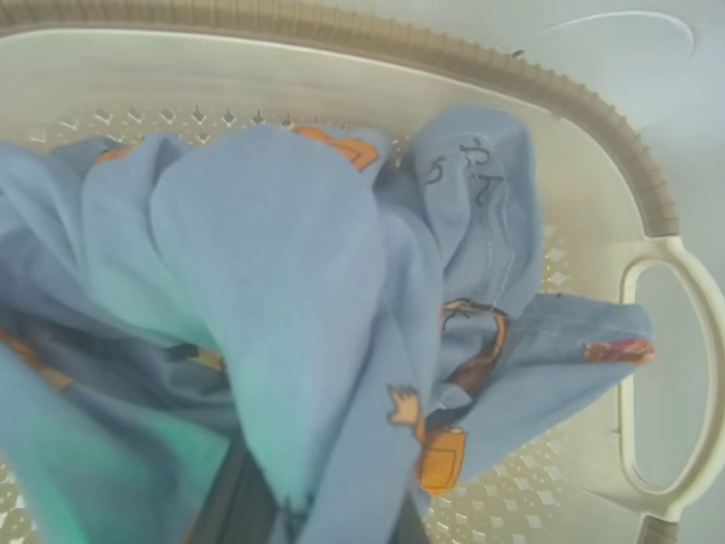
- range to the spot at (315, 51): 15.7 cm
- the spot at (412, 43) distance to camera: 15.8 cm
- camera depth of the spot at (353, 115): 19.2 cm
- range to the spot at (590, 429): 17.9 cm
- sensor-to-spot at (163, 50) distance: 14.4 cm
- the spot at (617, 415) camera distance: 17.1 cm
- the spot at (307, 46) range from camera: 15.4 cm
